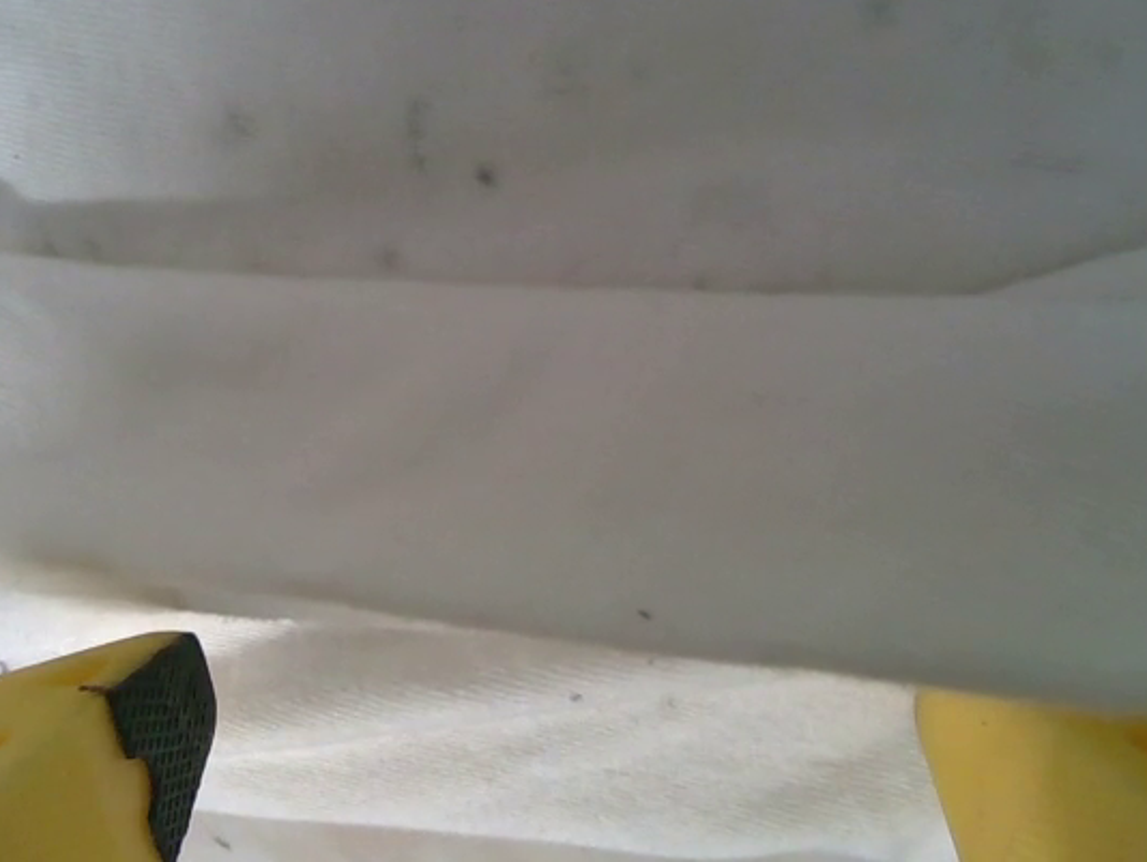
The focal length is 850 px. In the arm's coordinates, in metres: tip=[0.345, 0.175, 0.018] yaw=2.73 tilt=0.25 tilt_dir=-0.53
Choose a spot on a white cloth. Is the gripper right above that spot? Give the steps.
White cloth: pixel (282, 351)
Going straight down, the gripper lands at: (579, 636)
Offset right in the image ≈ -0.034 m
Offset up in the image ≈ 0.033 m
Image right, in the arm's axes = (cos(yaw), sin(yaw)) = (cos(2.73), sin(2.73)) = (-0.916, 0.400)
Image up, in the arm's axes = (-sin(yaw), cos(yaw)) = (-0.400, -0.916)
Move = offset right × image right + offset up × image up = -0.034 × (-0.916, 0.400) + 0.033 × (-0.400, -0.916) = (0.018, -0.044) m
Goal = tip + move = (0.345, 0.175) + (0.018, -0.044) = (0.363, 0.131) m
Length of the move = √(0.018² + (-0.044)²) = 0.048 m
Lined up (within 0.02 m)? 0.048 ≥ 0.02, so no
